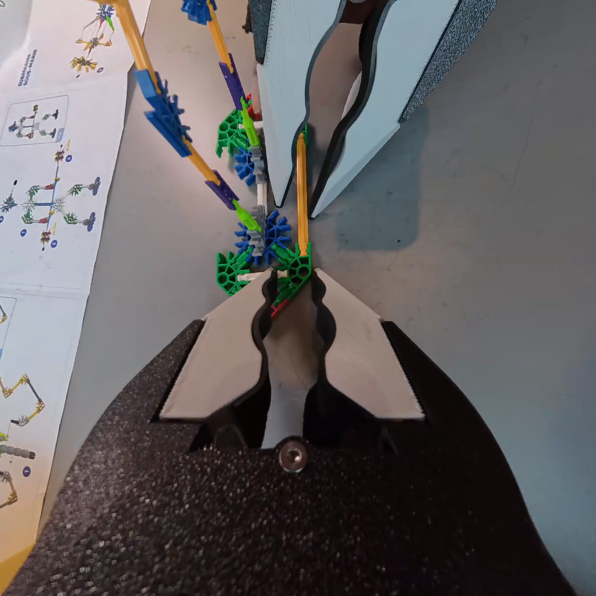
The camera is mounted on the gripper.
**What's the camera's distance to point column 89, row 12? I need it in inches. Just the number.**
9.5

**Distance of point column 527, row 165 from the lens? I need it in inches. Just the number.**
5.6

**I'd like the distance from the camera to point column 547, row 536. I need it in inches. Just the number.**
4.6

